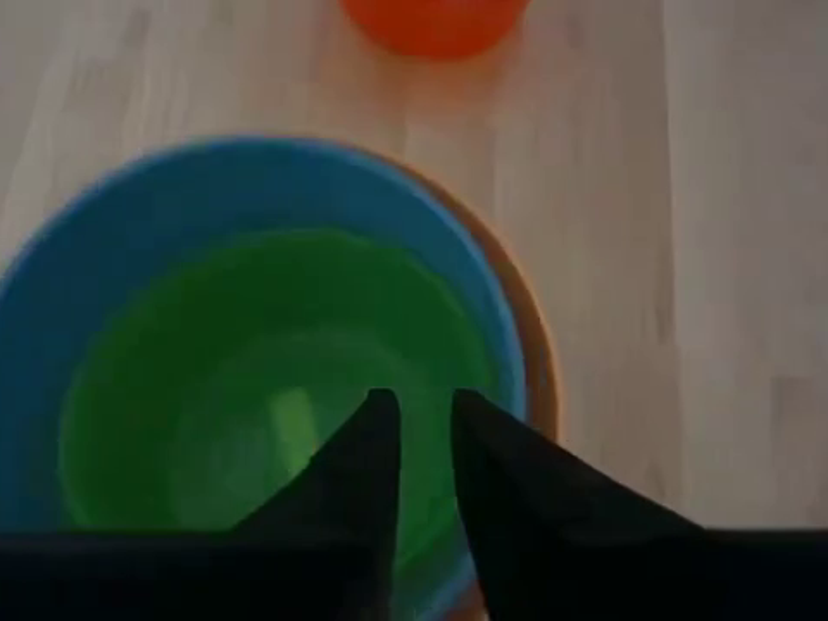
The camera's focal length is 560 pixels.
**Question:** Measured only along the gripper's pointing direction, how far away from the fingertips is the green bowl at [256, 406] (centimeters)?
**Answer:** Roughly 9.4 centimeters

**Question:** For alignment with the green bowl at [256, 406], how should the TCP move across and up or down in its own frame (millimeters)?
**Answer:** Left by 58 millimeters; down by 51 millimeters

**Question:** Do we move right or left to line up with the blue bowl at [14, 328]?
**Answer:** Left

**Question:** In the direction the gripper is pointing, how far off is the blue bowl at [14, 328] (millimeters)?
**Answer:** Roughly 49 millimeters

